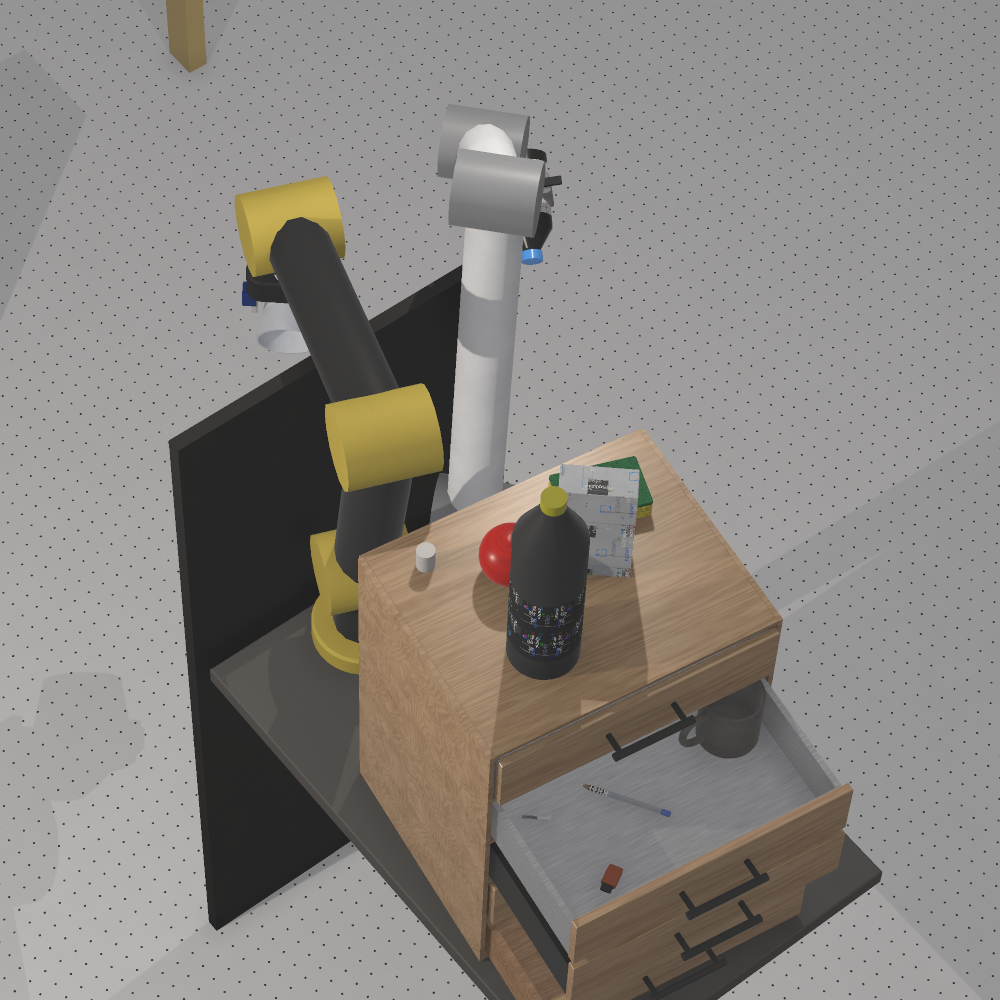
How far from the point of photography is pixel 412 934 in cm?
531.2

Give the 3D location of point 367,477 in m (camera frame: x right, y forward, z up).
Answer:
(-0.158, 4.158, 0.027)

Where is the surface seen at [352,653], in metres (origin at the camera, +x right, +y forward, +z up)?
(-0.197, 4.655, -0.205)

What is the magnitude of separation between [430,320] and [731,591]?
0.581 meters

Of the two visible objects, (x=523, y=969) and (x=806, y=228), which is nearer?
(x=523, y=969)

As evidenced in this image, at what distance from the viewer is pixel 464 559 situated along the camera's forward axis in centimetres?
418.4

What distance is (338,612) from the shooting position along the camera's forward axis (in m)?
4.565

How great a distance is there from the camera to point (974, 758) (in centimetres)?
551.9

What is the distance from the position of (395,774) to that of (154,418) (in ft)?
5.146

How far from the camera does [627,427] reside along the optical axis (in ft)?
19.267

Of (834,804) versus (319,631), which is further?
(319,631)

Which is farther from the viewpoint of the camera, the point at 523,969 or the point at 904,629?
the point at 904,629

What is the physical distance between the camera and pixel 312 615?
469.0 cm

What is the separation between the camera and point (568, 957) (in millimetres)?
4131

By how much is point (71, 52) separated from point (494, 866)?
2552 millimetres

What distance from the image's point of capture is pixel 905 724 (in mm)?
5552

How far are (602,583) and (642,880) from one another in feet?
1.173

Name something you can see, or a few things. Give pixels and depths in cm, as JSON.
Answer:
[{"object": "bottle", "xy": [547, 588], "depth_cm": 393.1}, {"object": "box", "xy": [604, 513], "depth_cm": 407.0}]
